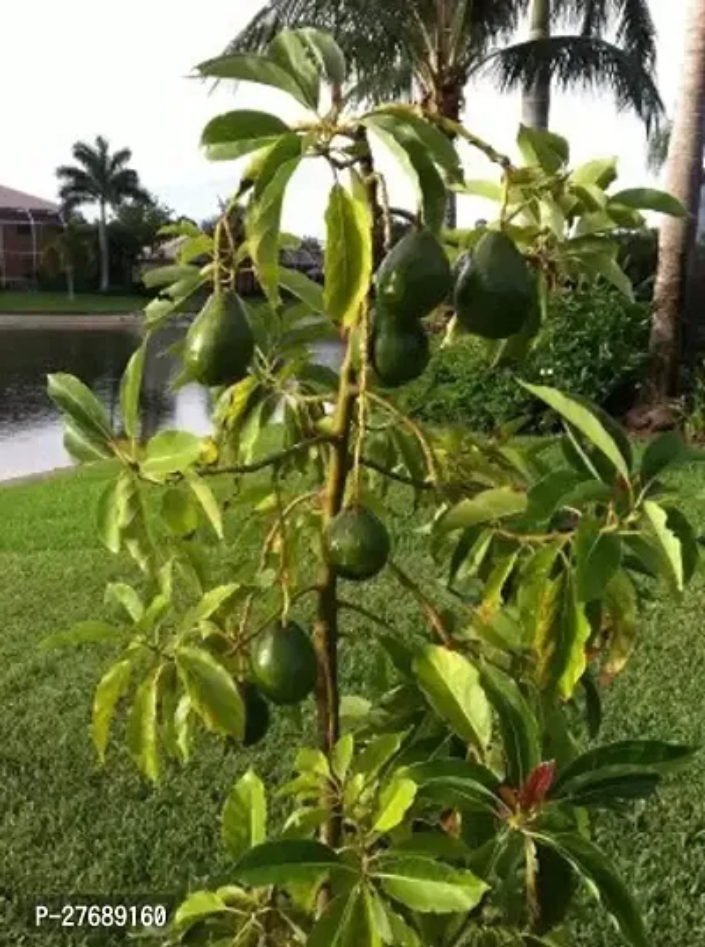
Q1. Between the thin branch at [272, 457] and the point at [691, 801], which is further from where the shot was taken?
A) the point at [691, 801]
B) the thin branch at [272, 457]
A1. A)

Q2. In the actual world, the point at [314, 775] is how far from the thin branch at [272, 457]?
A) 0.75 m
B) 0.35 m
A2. B)

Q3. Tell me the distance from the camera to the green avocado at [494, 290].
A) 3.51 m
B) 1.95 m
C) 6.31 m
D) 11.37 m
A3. B)

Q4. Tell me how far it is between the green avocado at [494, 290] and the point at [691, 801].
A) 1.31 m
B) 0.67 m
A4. A)

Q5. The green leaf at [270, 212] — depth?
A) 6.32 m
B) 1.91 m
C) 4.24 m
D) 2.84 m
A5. B)

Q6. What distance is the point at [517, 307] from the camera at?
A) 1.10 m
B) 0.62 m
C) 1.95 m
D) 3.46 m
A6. C)

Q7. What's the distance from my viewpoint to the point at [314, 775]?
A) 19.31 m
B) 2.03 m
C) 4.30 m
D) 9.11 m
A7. B)

